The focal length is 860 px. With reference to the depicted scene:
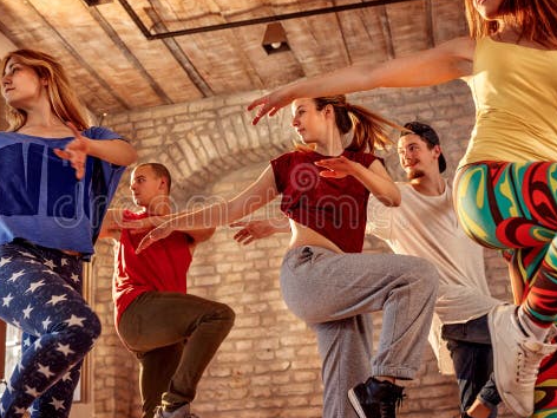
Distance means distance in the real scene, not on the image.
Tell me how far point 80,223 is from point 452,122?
4.47m

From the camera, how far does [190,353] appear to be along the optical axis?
3.41 metres

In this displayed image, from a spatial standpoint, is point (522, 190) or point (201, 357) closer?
point (522, 190)

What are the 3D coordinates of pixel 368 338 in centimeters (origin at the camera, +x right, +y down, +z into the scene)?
(31, 45, 303)

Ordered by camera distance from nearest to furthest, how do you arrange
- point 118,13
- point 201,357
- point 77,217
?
point 77,217, point 201,357, point 118,13

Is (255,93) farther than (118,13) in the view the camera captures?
Yes

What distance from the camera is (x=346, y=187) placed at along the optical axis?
3.12m

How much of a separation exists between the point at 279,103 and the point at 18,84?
0.99 metres

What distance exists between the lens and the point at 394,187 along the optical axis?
305cm

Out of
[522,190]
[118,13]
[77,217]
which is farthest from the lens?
[118,13]

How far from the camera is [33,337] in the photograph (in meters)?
2.65

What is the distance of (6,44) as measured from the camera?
6.34 metres

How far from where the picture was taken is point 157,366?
3.77 metres

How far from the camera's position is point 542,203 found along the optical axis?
231 cm

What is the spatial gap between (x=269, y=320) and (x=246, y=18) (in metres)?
2.34

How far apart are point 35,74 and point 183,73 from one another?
3.98 meters

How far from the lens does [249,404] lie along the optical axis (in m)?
6.66

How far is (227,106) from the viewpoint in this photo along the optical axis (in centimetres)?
732

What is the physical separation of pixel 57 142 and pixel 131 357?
4399mm

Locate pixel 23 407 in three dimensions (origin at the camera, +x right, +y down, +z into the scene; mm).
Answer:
(-738, 575, 2467)

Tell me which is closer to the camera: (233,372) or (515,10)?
(515,10)

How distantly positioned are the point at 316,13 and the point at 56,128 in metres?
3.45

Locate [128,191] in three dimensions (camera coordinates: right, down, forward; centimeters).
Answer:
(-125, -14, 711)
